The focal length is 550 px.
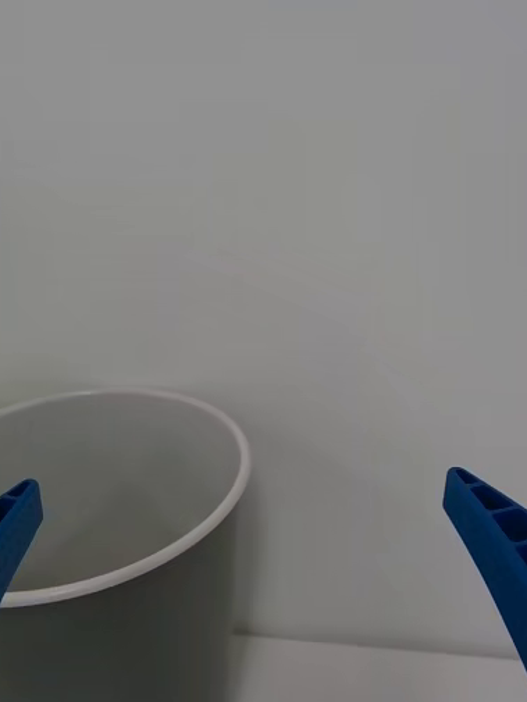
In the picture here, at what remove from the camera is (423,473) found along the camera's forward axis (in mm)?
413

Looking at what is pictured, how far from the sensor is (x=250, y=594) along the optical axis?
1.557 ft

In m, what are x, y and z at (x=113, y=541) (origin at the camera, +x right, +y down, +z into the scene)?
(-0.117, 0.148, 0.423)

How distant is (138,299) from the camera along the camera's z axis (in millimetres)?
385

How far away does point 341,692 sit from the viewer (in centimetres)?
42.6

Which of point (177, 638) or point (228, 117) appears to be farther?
point (228, 117)

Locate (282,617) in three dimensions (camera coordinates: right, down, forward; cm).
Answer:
(1.7, 23.2, 48.1)

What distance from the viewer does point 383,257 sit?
35.5cm

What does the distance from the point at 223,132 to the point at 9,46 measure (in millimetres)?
152

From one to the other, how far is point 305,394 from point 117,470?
0.151 meters

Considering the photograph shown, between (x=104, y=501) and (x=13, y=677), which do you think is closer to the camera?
(x=13, y=677)

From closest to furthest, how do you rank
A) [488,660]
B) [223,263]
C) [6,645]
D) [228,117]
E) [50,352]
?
[6,645] < [228,117] < [223,263] < [50,352] < [488,660]

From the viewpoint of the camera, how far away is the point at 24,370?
1.367ft

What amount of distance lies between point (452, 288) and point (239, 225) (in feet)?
0.473

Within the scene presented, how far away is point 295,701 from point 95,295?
340 mm

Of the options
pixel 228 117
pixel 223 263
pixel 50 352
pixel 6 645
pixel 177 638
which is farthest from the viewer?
pixel 50 352

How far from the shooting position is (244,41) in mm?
320

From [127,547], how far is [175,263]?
22.5 centimetres

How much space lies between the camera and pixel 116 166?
0.354 meters

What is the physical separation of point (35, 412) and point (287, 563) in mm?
237

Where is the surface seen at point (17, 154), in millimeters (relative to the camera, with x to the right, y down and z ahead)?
(-168, -134, 360)

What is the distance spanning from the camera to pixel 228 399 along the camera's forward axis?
40.8cm
